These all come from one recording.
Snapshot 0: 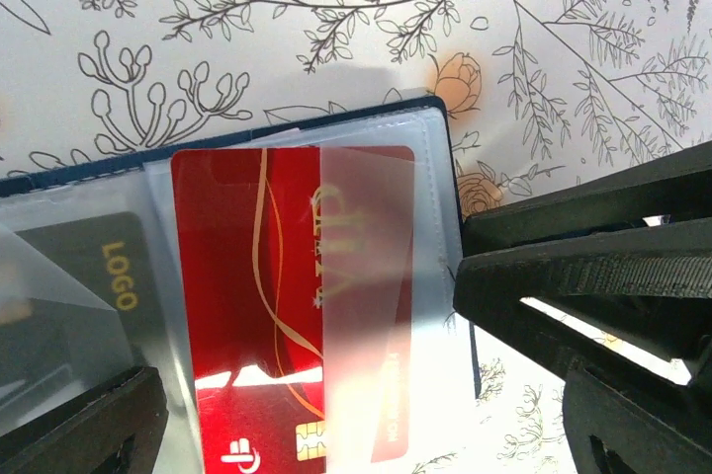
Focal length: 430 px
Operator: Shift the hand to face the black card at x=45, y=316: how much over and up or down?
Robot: left: 6.8 cm and up: 1.8 cm
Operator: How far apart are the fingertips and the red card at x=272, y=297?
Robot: about 3.0 cm
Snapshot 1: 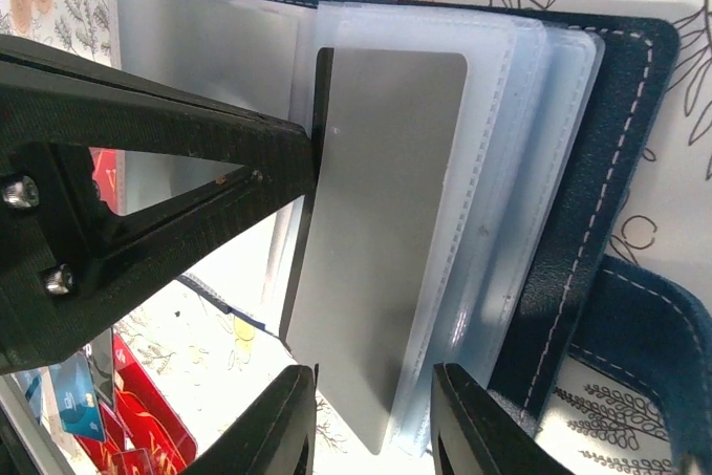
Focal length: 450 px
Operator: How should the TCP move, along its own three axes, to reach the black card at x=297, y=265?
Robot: left: 2.4 cm, up: 0.5 cm and forward: 4.2 cm
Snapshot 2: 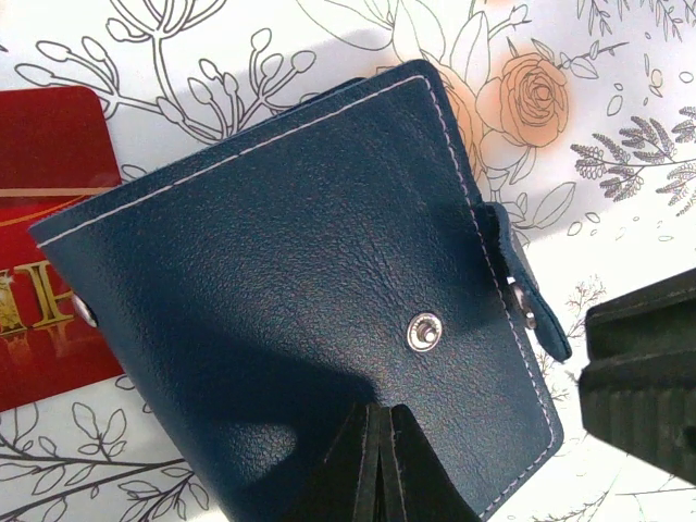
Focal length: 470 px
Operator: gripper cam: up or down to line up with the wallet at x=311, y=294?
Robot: up
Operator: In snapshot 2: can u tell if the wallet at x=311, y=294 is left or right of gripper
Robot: left
